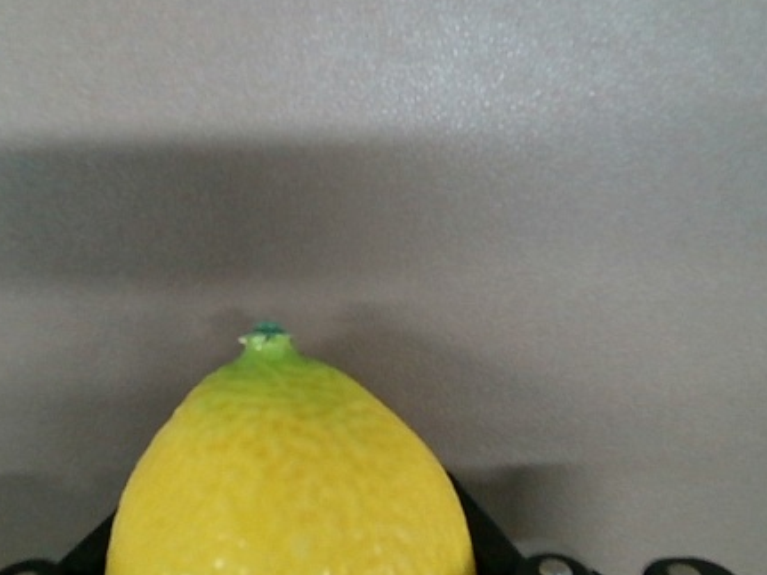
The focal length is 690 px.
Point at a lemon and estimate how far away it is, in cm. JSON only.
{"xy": [289, 522], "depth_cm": 9.8}
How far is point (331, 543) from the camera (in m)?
0.10
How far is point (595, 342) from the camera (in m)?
0.14
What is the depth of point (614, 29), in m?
0.13
